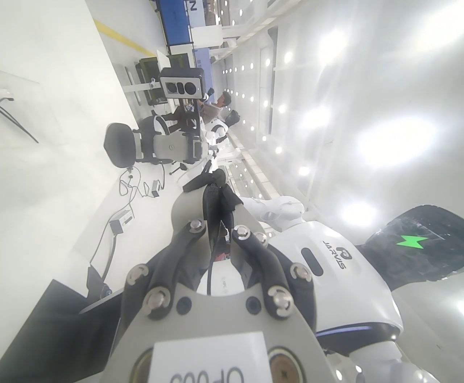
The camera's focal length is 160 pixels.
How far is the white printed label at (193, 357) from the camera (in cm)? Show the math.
Actual span ~ 3.3 cm
Opposite edges: (152, 357), (267, 357)
Span in the image = 267 - 152 = 115 px
Distance from the camera = focal length * actual span / span in the image = 160 * 3.3 / 115 = 4.6 cm
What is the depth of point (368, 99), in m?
2.984
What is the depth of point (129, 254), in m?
1.511
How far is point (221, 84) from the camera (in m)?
6.517
